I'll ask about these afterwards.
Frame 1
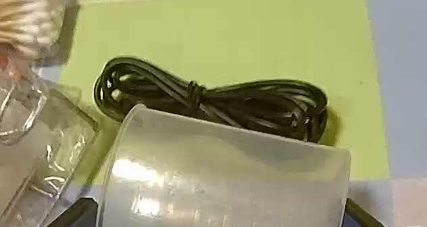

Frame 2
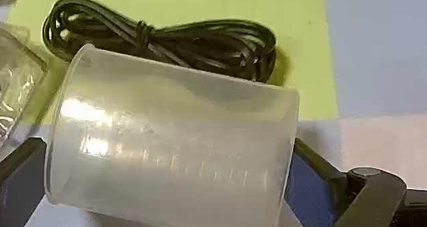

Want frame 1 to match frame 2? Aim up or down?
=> Down.
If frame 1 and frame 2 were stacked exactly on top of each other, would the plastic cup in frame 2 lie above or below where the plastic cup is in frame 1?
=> Above.
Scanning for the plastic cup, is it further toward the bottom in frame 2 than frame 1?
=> No.
